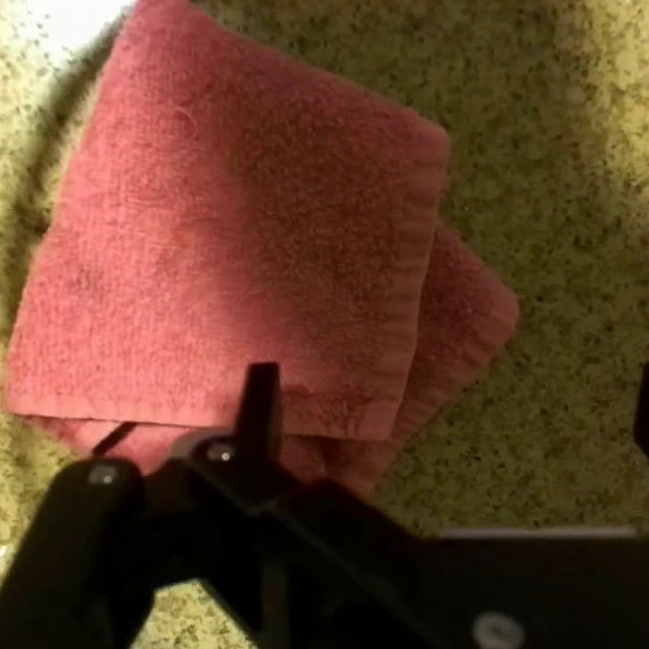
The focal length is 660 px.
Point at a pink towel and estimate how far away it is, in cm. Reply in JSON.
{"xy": [228, 235], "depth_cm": 21.0}
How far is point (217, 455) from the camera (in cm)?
11.3
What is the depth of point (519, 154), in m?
0.255
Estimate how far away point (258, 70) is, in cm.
19.7
